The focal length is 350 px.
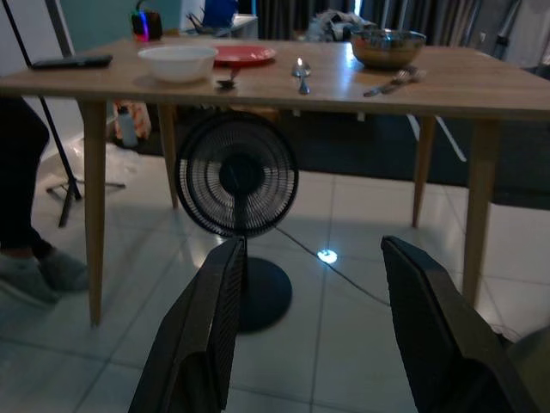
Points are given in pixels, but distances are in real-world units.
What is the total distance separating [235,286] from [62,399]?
0.982m

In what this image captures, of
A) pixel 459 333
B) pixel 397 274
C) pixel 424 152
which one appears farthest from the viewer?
pixel 424 152

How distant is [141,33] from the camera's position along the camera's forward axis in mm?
1077

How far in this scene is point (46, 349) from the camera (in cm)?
93.0

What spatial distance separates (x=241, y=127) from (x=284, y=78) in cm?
18.6

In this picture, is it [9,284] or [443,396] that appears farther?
[9,284]

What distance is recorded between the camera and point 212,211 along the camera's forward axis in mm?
885

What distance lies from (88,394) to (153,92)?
0.724m

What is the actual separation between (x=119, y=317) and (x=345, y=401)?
677 millimetres

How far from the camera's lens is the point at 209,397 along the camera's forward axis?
73 millimetres

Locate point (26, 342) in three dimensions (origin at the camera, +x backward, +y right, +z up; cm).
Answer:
(-95.2, -68.3, -37.7)

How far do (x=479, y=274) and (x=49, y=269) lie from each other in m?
1.213

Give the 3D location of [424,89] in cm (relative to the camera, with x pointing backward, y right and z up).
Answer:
(-66.0, 28.5, 21.8)

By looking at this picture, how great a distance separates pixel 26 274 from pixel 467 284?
3.921 ft

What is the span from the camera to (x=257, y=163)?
851 mm

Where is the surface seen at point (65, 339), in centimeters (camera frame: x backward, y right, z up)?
(-95.8, -57.9, -37.3)

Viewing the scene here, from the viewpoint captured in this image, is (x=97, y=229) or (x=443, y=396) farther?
(x=97, y=229)

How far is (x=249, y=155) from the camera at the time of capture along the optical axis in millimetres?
849

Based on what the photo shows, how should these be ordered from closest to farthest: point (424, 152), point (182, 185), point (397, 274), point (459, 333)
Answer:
point (459, 333)
point (397, 274)
point (182, 185)
point (424, 152)

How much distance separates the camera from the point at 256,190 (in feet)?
2.830

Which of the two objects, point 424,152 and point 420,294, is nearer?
point 420,294

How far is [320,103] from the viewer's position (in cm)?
59.7

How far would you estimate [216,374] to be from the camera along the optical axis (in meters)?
0.071
